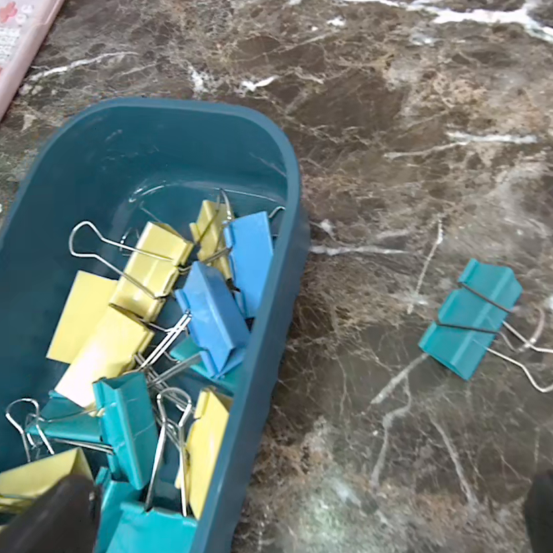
To stack the yellow clip at (93,289) on top of the blue clip at (218,328), which way across the picture must the yellow clip at (93,289) be moved, left or right?
right
If you walked around to the far side and faced the camera, would the blue clip at (218,328) be on your left or right relative to the teal binder clip at (129,432)?
left
Viewed in portrait after an anticlockwise quarter-turn, does the teal binder clip at (129,432) lie toward the bottom or top?
bottom
